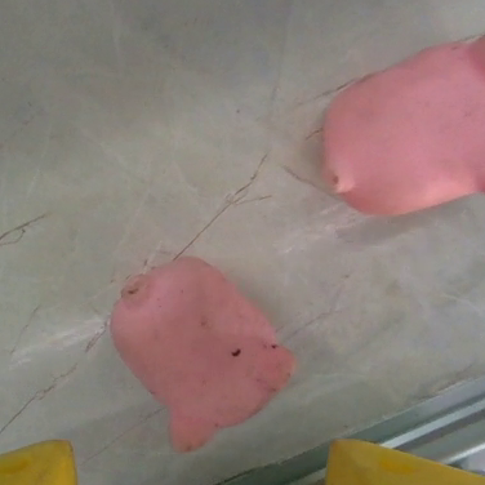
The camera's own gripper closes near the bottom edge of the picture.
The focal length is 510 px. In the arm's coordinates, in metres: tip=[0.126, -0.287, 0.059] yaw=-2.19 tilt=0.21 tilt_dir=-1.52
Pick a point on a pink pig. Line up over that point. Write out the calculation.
Pink pig: at (431, 130)
Spot straight below the gripper: (186, 413)
Error right in the picture ≈ 0.047 m
Error up in the picture ≈ 0.058 m
Picture right, in the arm's axes = (cos(yaw), sin(yaw)) = (cos(-2.19), sin(-2.19)) = (-0.580, -0.814)
Picture up, in the arm's axes = (-sin(yaw), cos(yaw)) = (0.814, -0.580)
Move = error right × picture right + error up × picture up = 0.047 × (-0.580, -0.814) + 0.058 × (0.814, -0.580) = (0.020, -0.072) m
Goal = tip + move = (0.126, -0.287) + (0.020, -0.072) = (0.146, -0.359) m
Length of the move = √(0.020² + (-0.072)²) = 0.075 m
Lined up already (within 0.02 m)? 0.075 ≥ 0.02, so no
